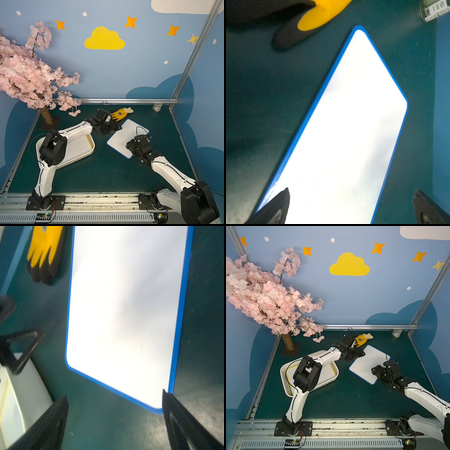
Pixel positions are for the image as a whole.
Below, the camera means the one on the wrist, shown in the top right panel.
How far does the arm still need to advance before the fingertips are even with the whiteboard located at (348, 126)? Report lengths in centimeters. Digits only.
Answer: 10.4
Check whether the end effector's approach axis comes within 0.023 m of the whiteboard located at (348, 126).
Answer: Yep
